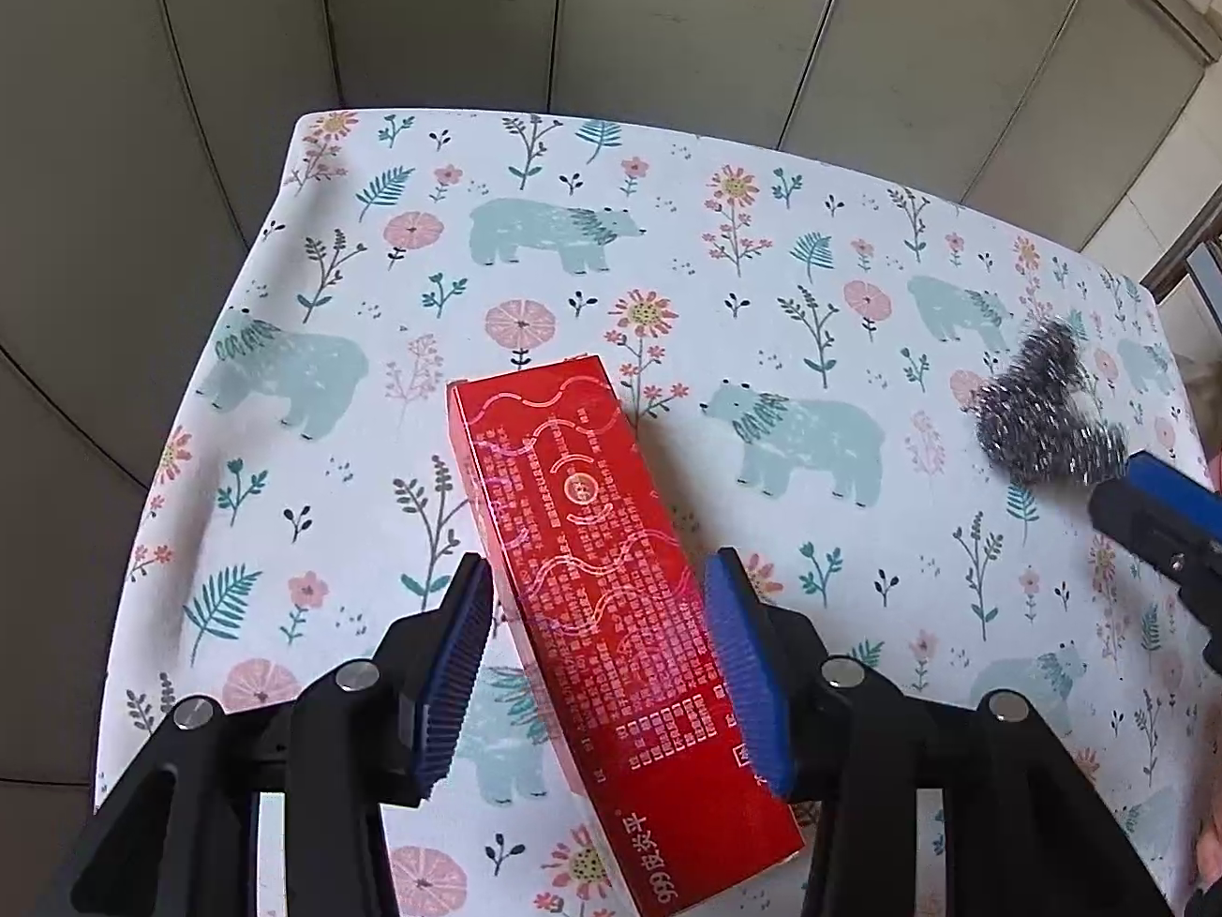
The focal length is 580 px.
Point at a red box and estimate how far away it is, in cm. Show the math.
Location: (606, 610)
Endpoints: (526, 665), (700, 594)
Size in pixels = sqrt((700 - 526)^2 + (665 - 594)^2) = 188 px
Physical size: about 4.0 cm
Depth = focal length * physical size / size in pixels = 580 * 4.0 / 188 = 12.3 cm
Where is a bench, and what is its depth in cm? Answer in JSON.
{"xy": [381, 310], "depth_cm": 18.1}
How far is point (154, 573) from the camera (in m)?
0.121
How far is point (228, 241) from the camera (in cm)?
62.4
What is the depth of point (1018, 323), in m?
0.225
